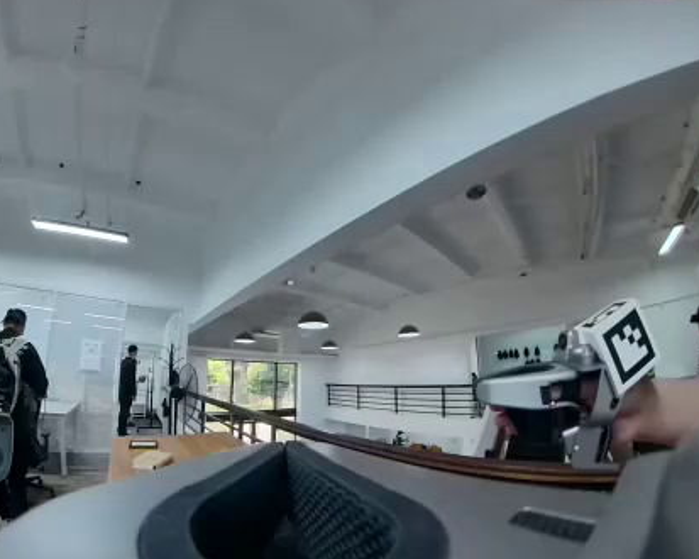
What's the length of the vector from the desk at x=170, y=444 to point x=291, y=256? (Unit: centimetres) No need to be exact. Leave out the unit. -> 168
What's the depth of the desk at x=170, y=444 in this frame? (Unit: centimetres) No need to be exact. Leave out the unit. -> 128
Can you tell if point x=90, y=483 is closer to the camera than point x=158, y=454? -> no
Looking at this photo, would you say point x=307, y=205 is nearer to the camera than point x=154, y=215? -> yes
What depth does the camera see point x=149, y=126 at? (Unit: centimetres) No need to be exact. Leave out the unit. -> 200
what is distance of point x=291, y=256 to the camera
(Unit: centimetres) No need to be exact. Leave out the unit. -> 183
